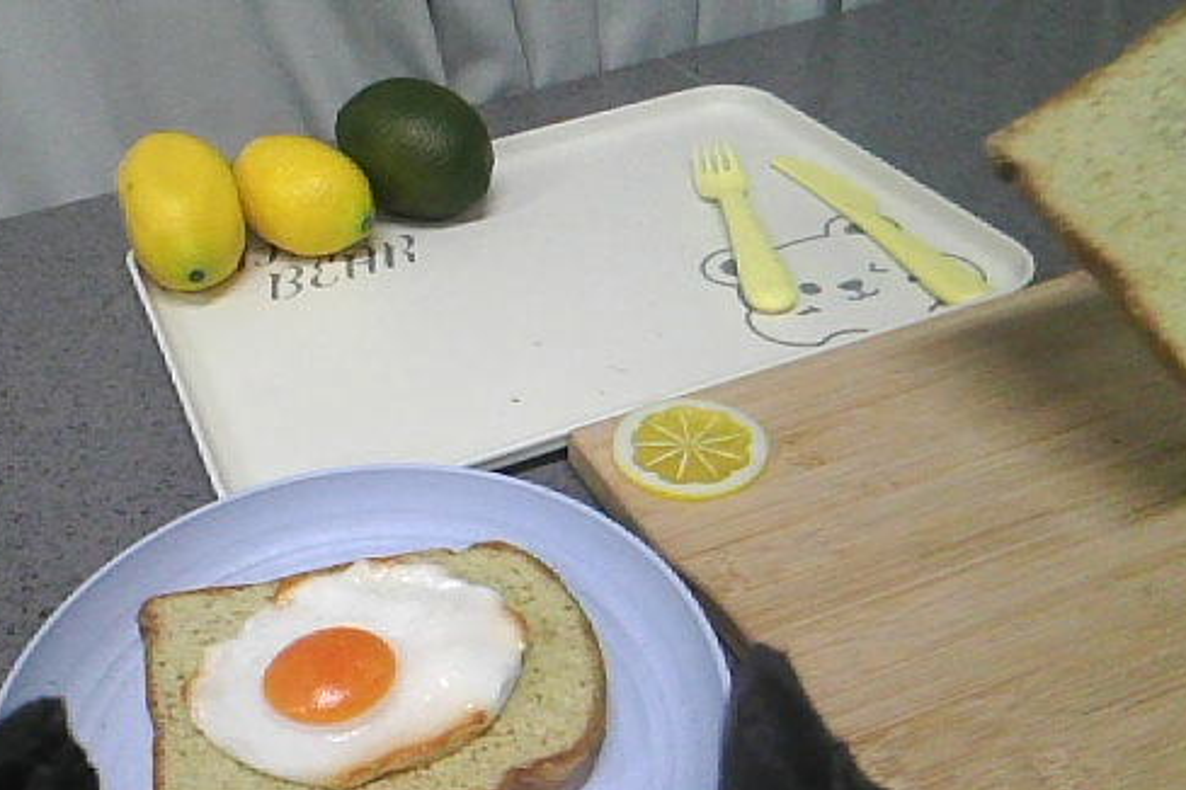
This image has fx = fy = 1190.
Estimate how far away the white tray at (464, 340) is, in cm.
59.3
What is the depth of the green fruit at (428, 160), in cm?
59.1
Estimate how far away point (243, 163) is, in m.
0.599
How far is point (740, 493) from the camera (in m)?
0.431
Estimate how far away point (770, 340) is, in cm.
52.3
